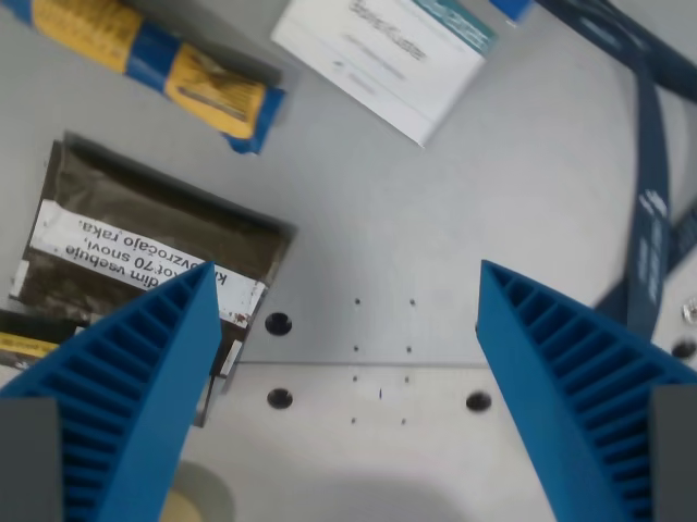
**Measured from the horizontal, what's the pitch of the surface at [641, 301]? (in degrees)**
7

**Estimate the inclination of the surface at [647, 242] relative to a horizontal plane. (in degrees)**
29

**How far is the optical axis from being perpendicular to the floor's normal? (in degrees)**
65

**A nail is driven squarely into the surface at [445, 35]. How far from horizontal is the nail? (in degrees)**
90

